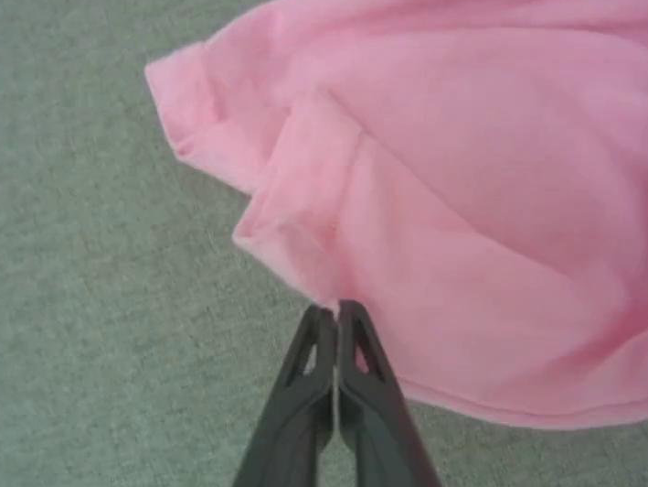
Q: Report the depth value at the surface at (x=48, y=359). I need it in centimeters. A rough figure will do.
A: Approximately 15 centimetres.
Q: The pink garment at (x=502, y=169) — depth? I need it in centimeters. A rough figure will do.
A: Approximately 14 centimetres.
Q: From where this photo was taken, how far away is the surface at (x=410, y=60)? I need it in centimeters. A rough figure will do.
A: Approximately 14 centimetres.
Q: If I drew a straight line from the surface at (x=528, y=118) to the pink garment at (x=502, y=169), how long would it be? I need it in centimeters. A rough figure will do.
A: Approximately 2 centimetres.
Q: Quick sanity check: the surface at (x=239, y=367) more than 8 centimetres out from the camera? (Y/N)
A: Y.
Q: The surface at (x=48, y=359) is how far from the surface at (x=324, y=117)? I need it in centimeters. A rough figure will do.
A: Approximately 12 centimetres.
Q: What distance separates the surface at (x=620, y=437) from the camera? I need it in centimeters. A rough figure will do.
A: Approximately 13 centimetres.
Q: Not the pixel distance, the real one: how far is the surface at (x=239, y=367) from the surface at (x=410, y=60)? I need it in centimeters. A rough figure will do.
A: Approximately 11 centimetres.
